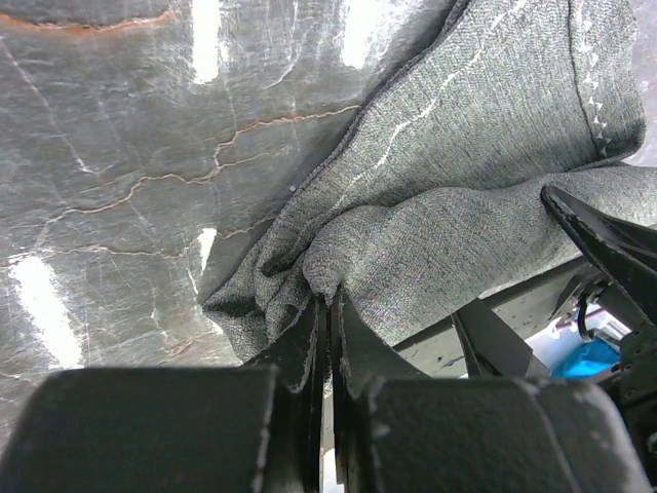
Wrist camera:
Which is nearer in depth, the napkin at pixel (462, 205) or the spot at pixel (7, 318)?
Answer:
The spot at pixel (7, 318), it seems.
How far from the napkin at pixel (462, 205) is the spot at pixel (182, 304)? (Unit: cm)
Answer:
About 11.8 cm apart.
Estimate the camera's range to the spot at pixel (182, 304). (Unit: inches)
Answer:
I'd estimate 5.7 in.
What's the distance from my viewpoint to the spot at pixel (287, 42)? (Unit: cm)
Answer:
Somewhere near 10.4 cm.
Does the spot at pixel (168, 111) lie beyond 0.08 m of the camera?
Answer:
yes
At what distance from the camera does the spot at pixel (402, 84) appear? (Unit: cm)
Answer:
The spot at pixel (402, 84) sits about 13.1 cm away.
